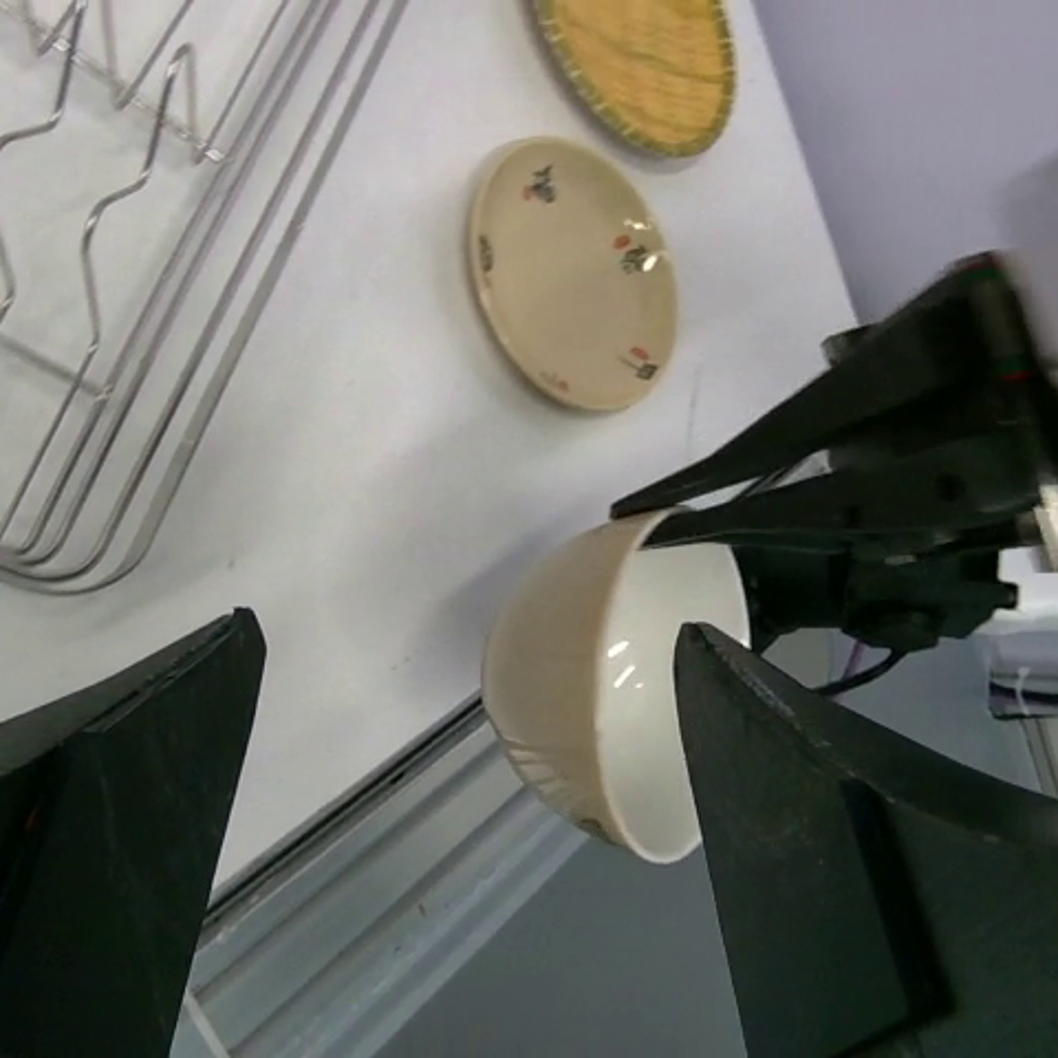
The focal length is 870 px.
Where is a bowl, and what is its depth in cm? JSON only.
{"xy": [602, 684], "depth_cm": 24.3}
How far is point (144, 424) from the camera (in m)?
0.334
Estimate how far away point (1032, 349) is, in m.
0.200
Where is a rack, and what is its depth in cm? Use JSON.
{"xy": [40, 287], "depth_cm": 31.5}
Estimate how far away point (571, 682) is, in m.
0.248
